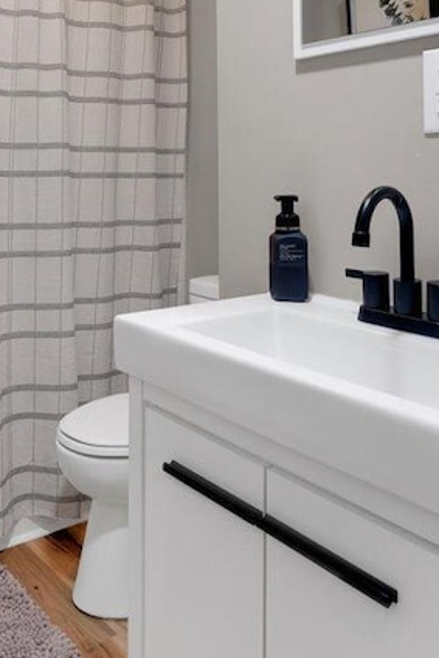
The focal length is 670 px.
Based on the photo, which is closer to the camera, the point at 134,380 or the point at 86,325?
the point at 134,380

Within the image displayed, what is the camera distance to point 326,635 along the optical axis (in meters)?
0.95

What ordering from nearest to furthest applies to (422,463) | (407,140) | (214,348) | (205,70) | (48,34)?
(422,463) < (214,348) < (407,140) < (48,34) < (205,70)

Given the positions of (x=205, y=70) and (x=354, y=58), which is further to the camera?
(x=205, y=70)

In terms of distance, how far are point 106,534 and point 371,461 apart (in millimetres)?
1364

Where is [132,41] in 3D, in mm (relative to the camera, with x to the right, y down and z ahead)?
(-302, -1029, 2233)

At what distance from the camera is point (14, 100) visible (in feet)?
6.54

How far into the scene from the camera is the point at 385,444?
2.61 feet

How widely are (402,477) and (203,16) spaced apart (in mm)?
2019

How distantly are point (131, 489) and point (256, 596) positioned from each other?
11.7 inches

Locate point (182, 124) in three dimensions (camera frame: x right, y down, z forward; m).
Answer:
(-0.14, -0.77, 2.44)

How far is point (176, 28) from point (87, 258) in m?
0.92

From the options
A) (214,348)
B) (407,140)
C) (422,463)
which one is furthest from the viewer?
(407,140)

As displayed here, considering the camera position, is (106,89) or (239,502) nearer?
(239,502)

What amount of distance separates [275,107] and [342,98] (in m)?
0.17

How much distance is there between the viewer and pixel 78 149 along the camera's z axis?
86.5 inches

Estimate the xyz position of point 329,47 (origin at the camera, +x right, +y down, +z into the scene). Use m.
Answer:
(0.21, -0.54, 1.25)

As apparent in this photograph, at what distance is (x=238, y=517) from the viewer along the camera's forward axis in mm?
1041

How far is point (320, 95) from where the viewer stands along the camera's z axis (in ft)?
4.28

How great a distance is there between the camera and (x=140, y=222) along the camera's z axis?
7.91ft

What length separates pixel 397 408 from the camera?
781 mm

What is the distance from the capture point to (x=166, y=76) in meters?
2.38

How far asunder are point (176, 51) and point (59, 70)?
1.71ft
